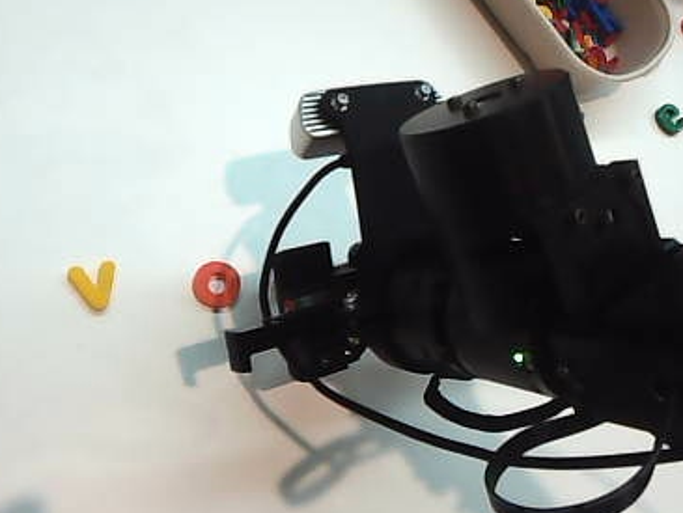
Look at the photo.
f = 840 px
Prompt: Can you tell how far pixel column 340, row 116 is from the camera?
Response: 36.2 cm

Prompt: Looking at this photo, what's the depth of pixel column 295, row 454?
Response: 43.7 cm

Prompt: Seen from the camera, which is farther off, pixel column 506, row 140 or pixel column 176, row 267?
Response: pixel column 176, row 267

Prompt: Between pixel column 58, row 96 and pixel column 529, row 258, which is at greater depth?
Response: pixel column 58, row 96

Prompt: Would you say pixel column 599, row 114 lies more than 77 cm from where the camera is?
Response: no

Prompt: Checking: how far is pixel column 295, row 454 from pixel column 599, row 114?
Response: 32.9 cm

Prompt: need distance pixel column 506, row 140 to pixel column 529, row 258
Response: 3.9 cm

